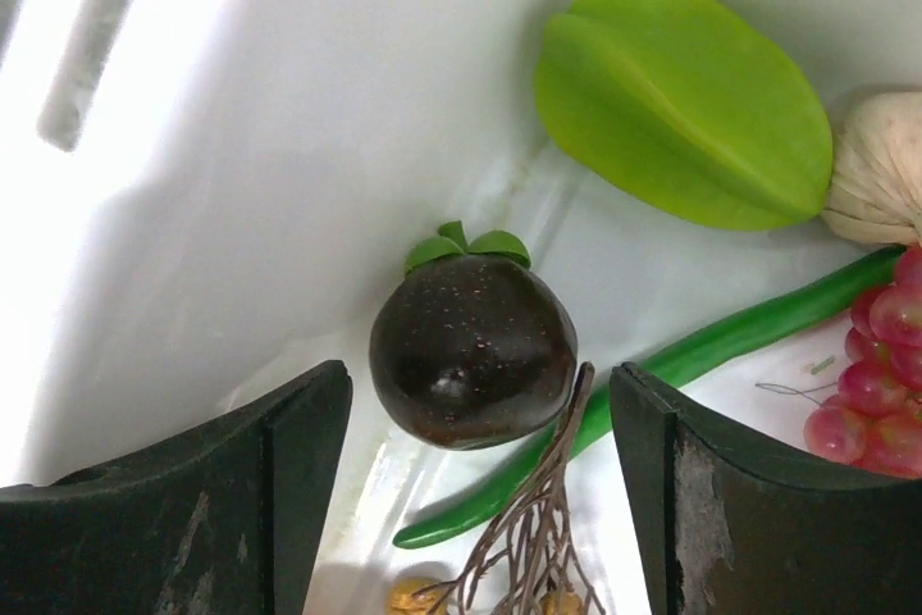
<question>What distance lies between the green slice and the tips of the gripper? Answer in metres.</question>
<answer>Approx. 0.087 meters</answer>
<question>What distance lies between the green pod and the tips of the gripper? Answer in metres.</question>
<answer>Approx. 0.091 meters</answer>
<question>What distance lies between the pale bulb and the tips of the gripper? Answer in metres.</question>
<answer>Approx. 0.132 meters</answer>
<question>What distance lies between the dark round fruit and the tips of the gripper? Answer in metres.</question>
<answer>Approx. 0.007 meters</answer>
